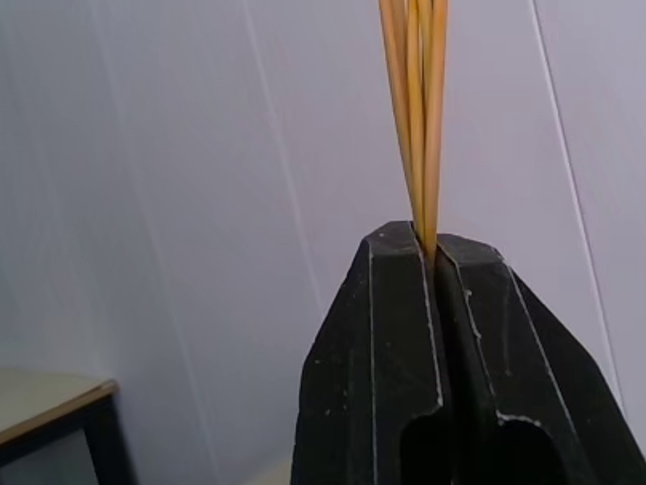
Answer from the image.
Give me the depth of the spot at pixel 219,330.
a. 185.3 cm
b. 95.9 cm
b
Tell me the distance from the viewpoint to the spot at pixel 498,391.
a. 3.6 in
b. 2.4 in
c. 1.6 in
b
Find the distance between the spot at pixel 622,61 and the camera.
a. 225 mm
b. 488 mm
b
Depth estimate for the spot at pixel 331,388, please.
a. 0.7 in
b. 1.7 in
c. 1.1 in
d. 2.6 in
d
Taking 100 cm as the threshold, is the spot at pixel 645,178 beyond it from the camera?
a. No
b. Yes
a
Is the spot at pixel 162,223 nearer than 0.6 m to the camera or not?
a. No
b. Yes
a
